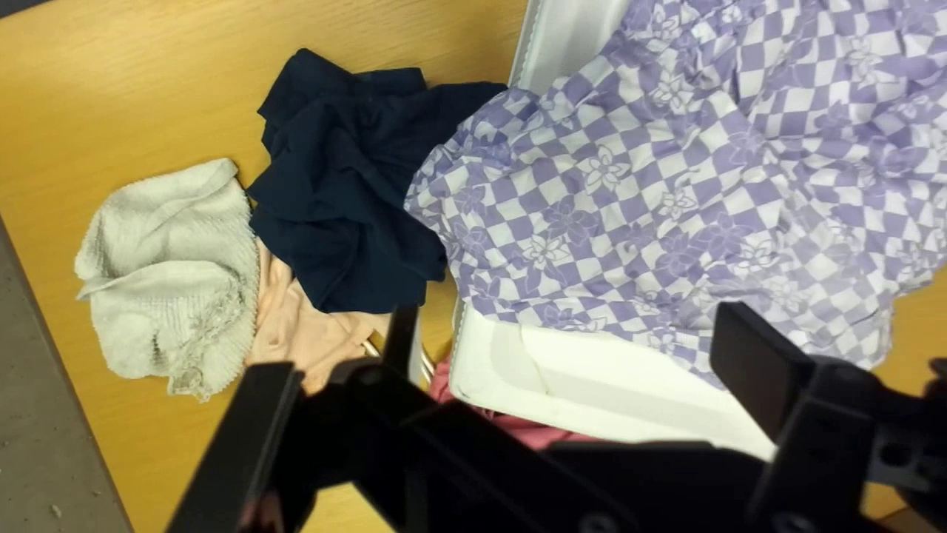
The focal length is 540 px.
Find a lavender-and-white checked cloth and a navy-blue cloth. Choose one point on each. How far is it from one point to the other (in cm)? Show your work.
Lavender-and-white checked cloth: pixel (715, 172), depth ≈ 31.7 cm
Navy-blue cloth: pixel (356, 124), depth ≈ 47.9 cm
Offset in the image plane ≈ 25.4 cm
Depth offset = 47.9 - 31.7 = 16.2 cm
Straight-line distance = √(offset in the image plane² + depth offset²) = √(25.4² + 16.2²) = 30.1 cm
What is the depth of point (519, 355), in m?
0.399
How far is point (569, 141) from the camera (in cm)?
32.0
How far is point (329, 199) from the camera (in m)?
0.456
